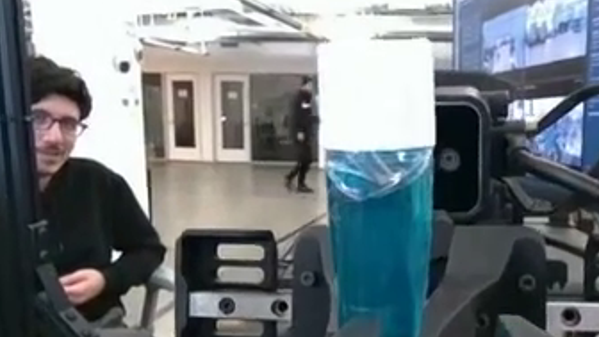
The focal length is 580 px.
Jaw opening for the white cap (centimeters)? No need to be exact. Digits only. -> 2
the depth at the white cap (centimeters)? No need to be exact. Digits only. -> 10
